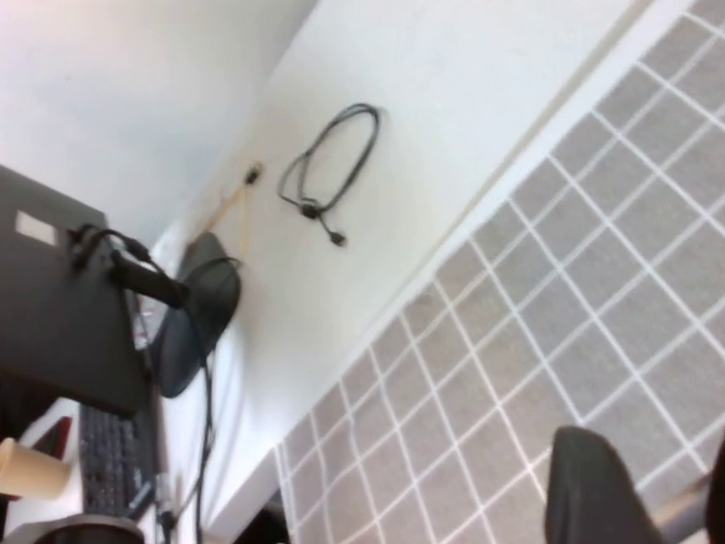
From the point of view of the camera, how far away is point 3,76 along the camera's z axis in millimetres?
1051

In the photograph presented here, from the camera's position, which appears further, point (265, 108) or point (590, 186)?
point (265, 108)

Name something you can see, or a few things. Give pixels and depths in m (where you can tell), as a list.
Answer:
- paper cup (18, 467): 0.937 m
- loose black cable (329, 164)
- laptop (42, 287): 0.719 m

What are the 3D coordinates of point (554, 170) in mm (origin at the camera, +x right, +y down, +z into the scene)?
(125, -66, 494)

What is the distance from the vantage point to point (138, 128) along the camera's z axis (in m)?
1.13

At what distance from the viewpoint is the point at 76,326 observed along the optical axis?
2.309 ft

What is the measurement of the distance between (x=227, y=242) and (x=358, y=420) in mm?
422

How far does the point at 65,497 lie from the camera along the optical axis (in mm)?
970

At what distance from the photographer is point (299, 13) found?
1.07m

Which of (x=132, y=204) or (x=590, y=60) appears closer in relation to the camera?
(x=590, y=60)

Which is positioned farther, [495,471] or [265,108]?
[265,108]

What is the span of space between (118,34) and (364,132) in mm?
490

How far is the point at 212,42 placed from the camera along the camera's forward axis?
1076 millimetres

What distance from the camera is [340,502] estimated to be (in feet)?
1.72

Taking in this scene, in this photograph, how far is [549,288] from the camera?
453 millimetres

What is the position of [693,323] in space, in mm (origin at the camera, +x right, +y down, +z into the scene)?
(160, 25, 367)

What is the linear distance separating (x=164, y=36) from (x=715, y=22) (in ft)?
2.64

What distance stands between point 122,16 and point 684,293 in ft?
2.92
